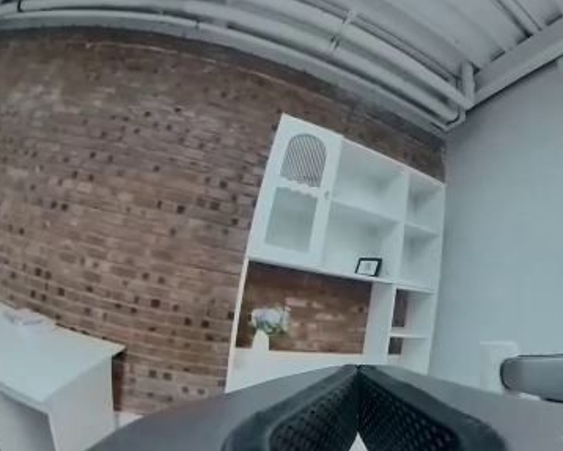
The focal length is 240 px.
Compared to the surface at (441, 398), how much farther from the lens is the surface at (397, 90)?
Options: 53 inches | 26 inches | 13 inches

53 inches

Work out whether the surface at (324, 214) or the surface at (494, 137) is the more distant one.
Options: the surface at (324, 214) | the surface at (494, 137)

the surface at (494, 137)

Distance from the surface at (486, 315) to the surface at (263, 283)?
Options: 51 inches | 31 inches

51 inches

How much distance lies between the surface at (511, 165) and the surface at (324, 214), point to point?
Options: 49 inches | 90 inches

49 inches

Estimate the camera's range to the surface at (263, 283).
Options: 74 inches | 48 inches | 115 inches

48 inches

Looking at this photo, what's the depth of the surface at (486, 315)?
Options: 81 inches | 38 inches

38 inches

